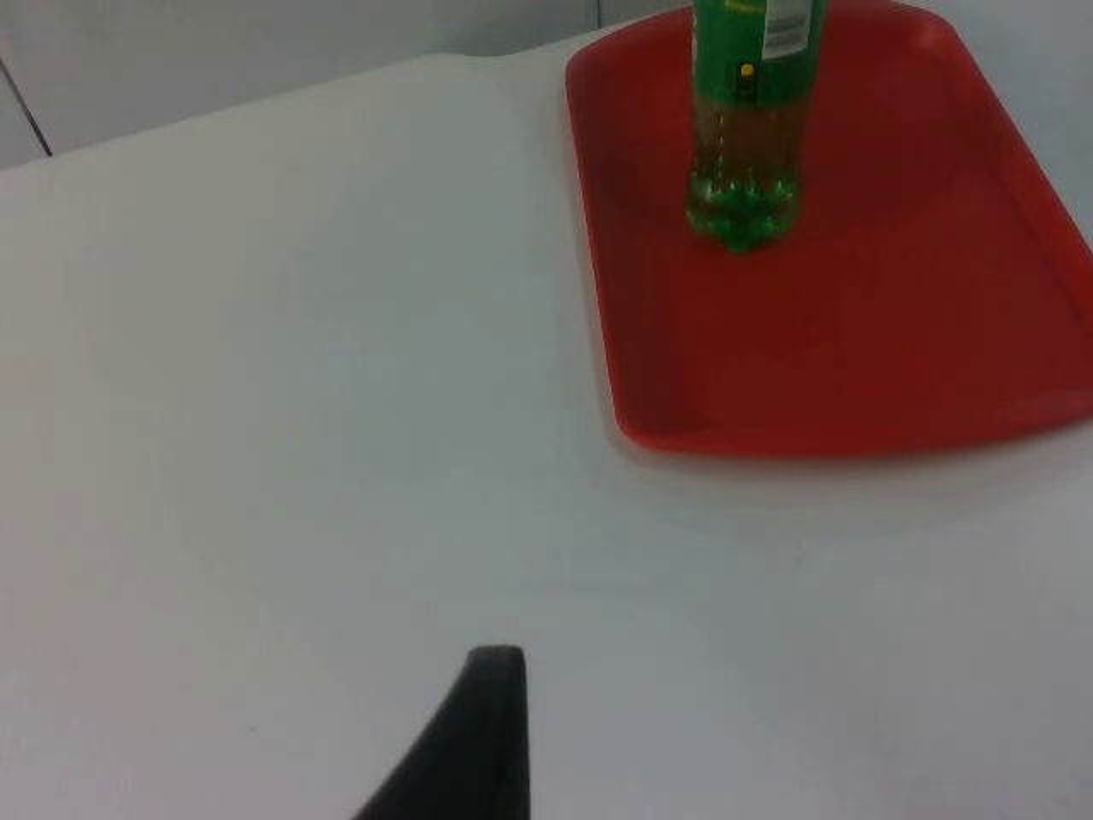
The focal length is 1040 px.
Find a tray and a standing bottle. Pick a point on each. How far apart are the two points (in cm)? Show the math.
Tray: pixel (888, 342), depth ~ 53.1 cm
Standing bottle: pixel (747, 120), depth ~ 52.0 cm
Difference in the image plane ~ 13.1 cm
Depth difference = 53.1 - 52.0 = 1.1 cm
Distance = sqrt(difference in the image plane**2 + depth difference**2) = sqrt(13.1**2 + 1.1**2) = 13.1 cm
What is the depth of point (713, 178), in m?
0.556
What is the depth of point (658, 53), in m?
0.695
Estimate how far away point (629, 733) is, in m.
0.410
